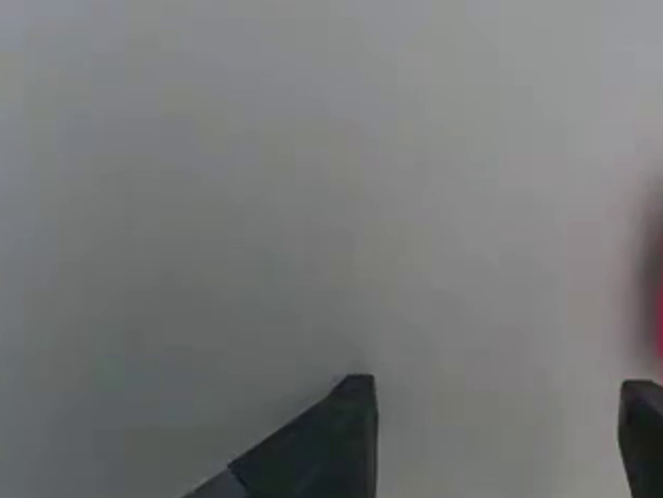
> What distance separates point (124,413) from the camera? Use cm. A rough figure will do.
9
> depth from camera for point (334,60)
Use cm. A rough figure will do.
9
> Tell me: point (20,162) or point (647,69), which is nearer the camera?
point (20,162)
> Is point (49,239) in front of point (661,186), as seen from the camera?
yes
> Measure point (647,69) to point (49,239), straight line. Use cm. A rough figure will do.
10
